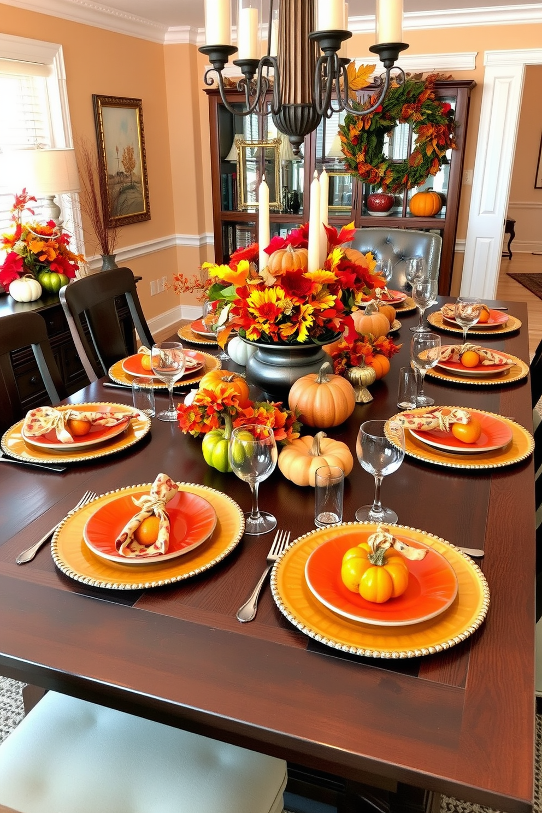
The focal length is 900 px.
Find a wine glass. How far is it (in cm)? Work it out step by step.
Location: (253, 468)
Edges: (250, 423), (259, 532)
Size in the image = sqrt((259 - 250)^2 + (532 - 423)^2) = 109 px
True size: about 19.7 cm
Distance from the camera = focal length * true size / size in the image = 900 * 19.7 / 109 = 162.7 cm
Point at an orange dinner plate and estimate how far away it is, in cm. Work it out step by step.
Location: (389, 612)
Edges: (305, 573), (456, 594)
Size in the image = sqrt((456 - 305)^2 + (594 - 573)^2) = 152 px
True size: about 24.9 cm
Distance from the camera = focal length * true size / size in the image = 900 * 24.9 / 152 = 147.4 cm
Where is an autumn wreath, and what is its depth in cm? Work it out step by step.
Location: (384, 121)
Edges: (352, 173), (446, 101)
Size in the image = sqrt((446 - 352)^2 + (173 - 101)^2) = 118 px
True size: about 61.6 cm
Distance from the camera = focal length * true size / size in the image = 900 * 61.6 / 118 = 469.8 cm
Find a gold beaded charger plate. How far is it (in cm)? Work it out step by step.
Location: (373, 634)
Edges: (272, 589), (485, 614)
Size in the image = sqrt((485 - 272)^2 + (614 - 589)^2) = 214 px
True size: about 34.1 cm
Distance from the camera = focal length * true size / size in the image = 900 * 34.1 / 214 = 143.4 cm
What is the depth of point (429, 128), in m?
4.58
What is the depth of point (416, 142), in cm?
470.5
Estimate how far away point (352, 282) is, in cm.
203.5
